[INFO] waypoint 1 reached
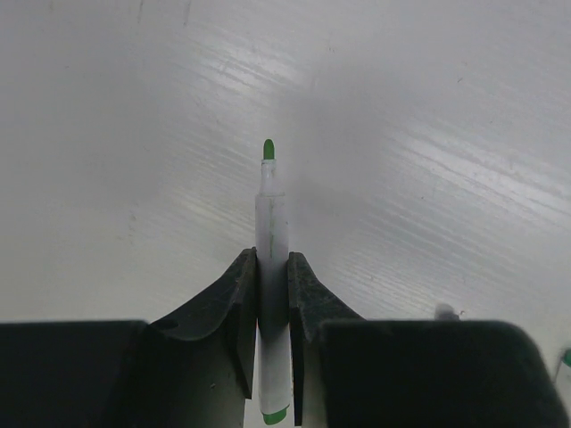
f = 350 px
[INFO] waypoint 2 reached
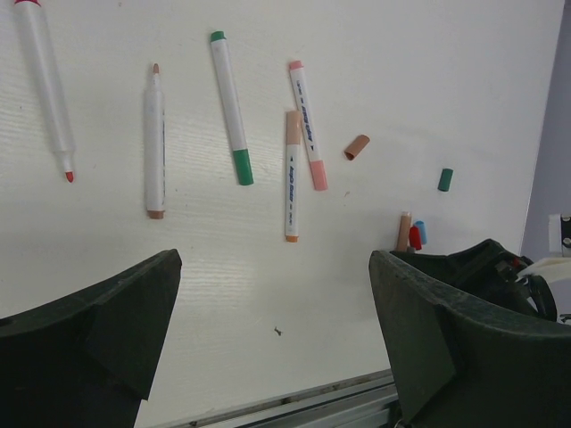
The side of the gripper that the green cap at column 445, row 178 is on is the right.
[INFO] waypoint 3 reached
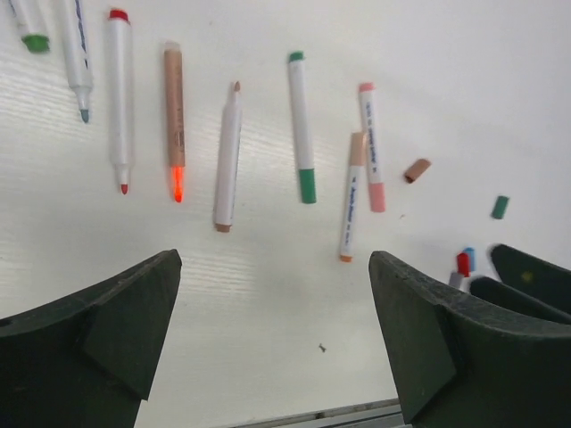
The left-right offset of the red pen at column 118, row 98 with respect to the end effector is 0.10 m to the left.
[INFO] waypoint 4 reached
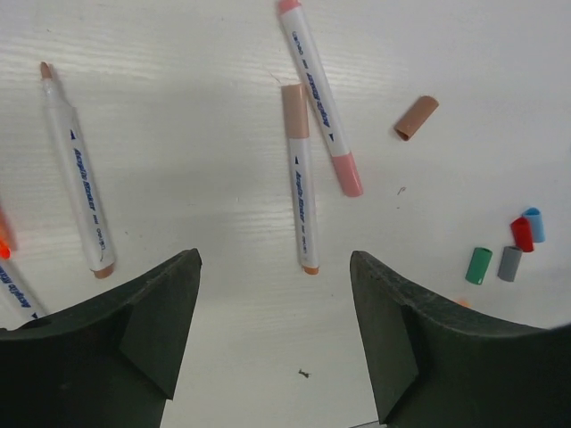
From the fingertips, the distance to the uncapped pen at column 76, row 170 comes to 0.11 m.
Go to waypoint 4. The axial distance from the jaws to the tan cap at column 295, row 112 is 0.09 m.
